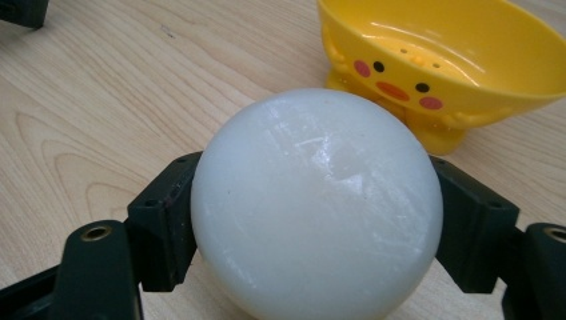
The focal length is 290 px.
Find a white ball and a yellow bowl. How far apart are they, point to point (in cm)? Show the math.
White ball: at (317, 199), depth ≈ 6.7 cm
Yellow bowl: at (457, 63), depth ≈ 17.3 cm
Difference across the image ≈ 11.8 cm
Depth difference = 17.3 - 6.7 = 10.6 cm
Straight-line distance = √(difference across the image² + depth difference²) = √(11.8² + 10.6²) = 15.9 cm
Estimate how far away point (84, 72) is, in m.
0.19
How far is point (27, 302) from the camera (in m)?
0.06
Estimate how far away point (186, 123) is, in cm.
17.3
